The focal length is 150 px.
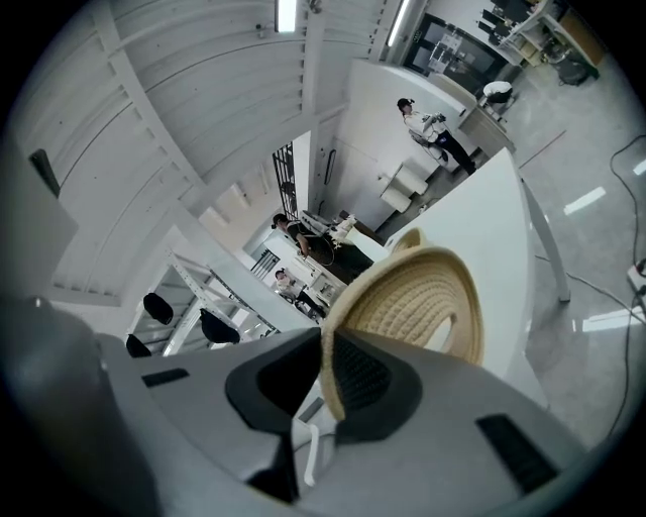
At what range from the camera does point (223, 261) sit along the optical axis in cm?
122.2

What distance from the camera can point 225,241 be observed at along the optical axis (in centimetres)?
673.6

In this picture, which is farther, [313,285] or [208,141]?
[313,285]

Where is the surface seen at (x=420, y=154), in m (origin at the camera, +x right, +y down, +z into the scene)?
(1.810, -1.994, 2.374)

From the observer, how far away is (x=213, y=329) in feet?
2.086

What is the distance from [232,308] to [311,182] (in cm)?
344.0

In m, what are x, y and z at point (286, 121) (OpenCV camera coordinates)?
(-0.633, -2.073, 1.836)

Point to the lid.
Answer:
(414, 302)

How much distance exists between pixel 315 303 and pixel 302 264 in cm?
99.1

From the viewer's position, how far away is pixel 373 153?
118.18 inches

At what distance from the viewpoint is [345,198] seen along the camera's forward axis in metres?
4.794

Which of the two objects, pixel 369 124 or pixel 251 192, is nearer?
pixel 369 124

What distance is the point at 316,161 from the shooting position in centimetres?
344.7

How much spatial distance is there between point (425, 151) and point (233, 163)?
3.230 m

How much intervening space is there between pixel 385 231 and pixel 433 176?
183.7cm

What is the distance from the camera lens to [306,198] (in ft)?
13.658

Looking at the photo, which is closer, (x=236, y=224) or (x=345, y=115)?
(x=345, y=115)

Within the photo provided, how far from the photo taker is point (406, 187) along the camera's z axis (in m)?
3.049
